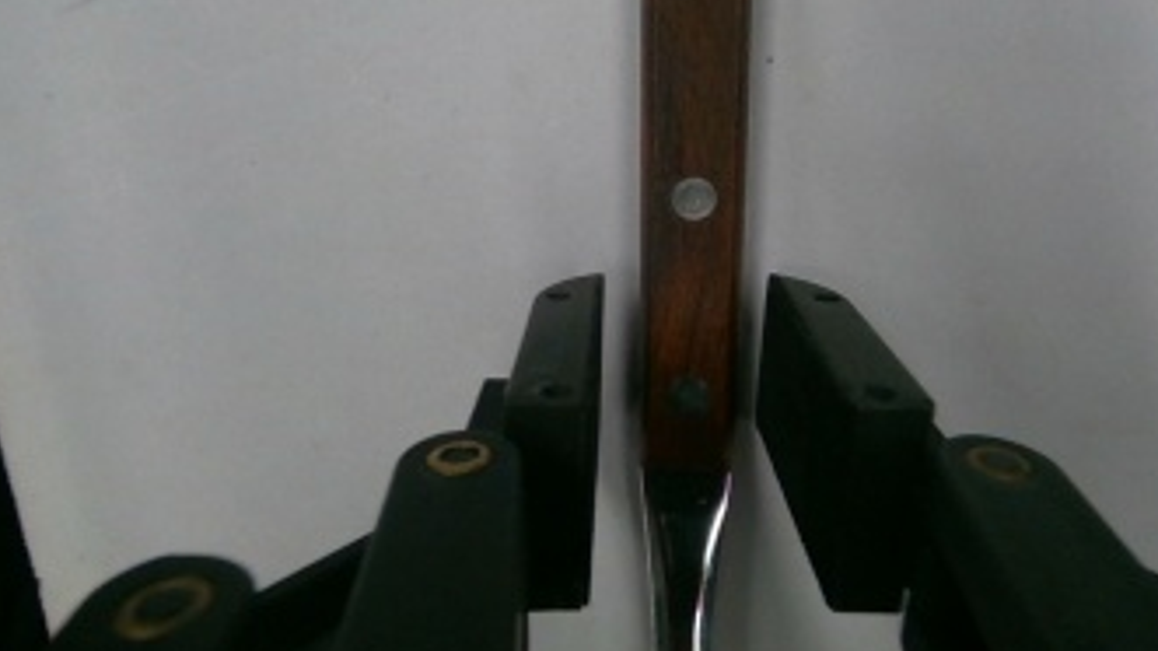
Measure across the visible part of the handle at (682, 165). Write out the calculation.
True span ~ 1.1 cm
Edges: (645, 165), (743, 166)
Span in pixels = sqrt((743 - 645)**2 + (166 - 165)**2) = 98 px
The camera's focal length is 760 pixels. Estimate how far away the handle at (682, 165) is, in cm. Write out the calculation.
Depth = focal length * true span / span in pixels = 760 * 1.1 / 98 = 8.5 cm
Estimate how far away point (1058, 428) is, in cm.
10.7
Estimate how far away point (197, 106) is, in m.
0.114
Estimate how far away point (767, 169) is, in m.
0.110
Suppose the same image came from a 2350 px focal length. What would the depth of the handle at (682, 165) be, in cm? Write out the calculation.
Depth = focal length * true span / span in pixels = 2350 * 1.1 / 98 = 26.4 cm
